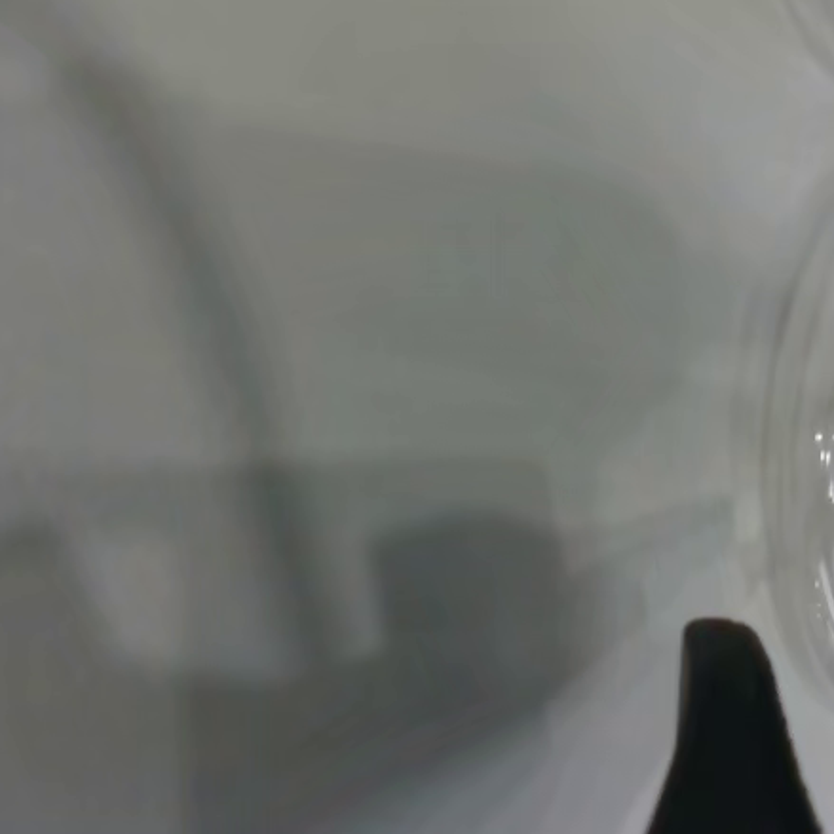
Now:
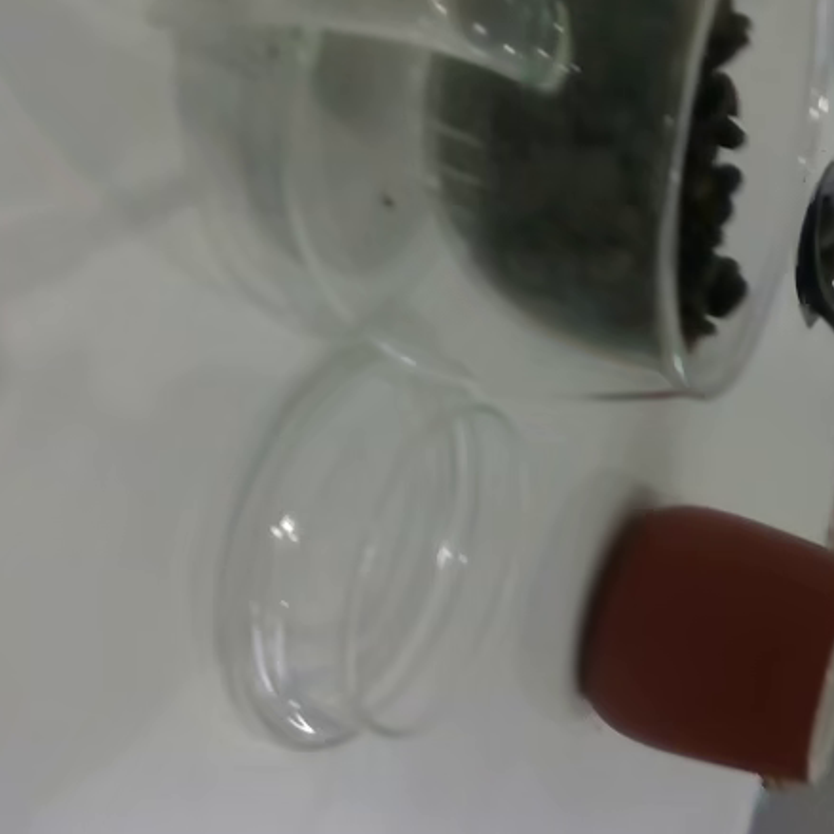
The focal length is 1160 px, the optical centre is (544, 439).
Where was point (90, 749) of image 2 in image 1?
[644, 680]
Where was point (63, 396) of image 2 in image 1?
[574, 177]
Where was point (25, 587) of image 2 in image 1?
[555, 446]
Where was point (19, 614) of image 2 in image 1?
[552, 482]
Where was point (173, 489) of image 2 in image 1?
[704, 328]
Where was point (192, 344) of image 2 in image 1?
[710, 125]
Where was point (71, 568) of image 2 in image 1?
[603, 425]
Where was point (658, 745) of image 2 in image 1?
out of view
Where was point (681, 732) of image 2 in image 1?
out of view
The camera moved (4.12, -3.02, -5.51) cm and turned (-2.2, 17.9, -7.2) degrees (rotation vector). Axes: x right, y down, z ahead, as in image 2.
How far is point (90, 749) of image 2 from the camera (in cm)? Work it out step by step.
Match in image 1: (644, 680)
Lens distortion: small
Without the rotation = (644, 680) rotated by (2.2, -17.9, 7.2) degrees = (249, 627)
Disparity in x = 249 - 90 = 159 px
Pixels from centre = 249 - 544 = -295 px
Depth = (focal length · move right - pixels from centre · move ahead) / disparity = (1160 · 4.12 - (-295) · (-5.51)) / 159 = (4779.2 - 1625.45) / 159 = 3153.75 / 159 = 19.8 cm
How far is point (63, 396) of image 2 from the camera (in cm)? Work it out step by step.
Match in image 1: (574, 177)
Lens distortion: small
Without the rotation = (574, 177) rotated by (2.2, -17.9, 7.2) degrees = (240, 101)
Disparity in y = 101 - 396 = -295 px
Pixels from centre = 101 - 439 = -338 px
Depth = (focal length · move down - pixels from centre · move ahead) / disparity = (1160 · (-3.02) - (-338) · (-5.51)) / (-295) = (-3503.2 - 1862.38) / (-295) = -5365.58 / (-295) = 18.2 cm
